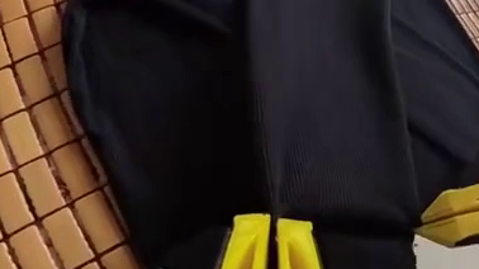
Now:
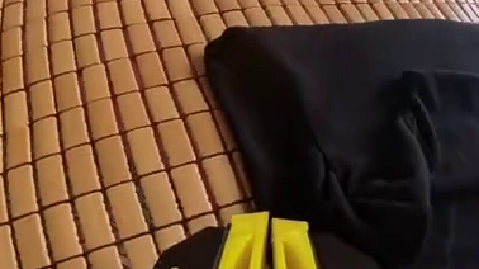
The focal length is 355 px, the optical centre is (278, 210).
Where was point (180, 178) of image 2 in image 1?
[11, 34]
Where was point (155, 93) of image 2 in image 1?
out of view
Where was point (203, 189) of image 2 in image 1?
[30, 39]
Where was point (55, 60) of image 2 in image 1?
out of view
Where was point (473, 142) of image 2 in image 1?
out of view
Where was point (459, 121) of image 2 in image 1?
out of view
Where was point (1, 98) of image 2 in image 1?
out of view
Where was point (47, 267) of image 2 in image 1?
out of view
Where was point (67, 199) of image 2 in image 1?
out of view
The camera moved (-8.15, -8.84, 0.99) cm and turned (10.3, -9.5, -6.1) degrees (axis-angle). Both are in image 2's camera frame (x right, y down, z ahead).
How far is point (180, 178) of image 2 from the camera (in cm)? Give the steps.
Same point in image 1: (11, 34)
Lens distortion: too large to triangulate
Estimated depth: about 24.7 cm
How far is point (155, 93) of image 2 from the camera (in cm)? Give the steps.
Same point in image 1: out of view, so can't triangulate
Estimated depth: about 26.7 cm
